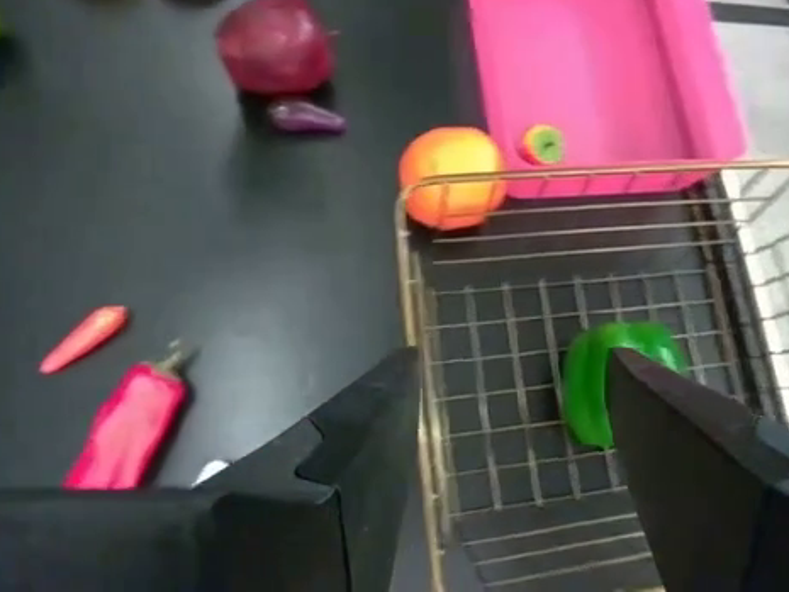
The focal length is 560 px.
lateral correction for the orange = left
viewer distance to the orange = 36.5 centimeters
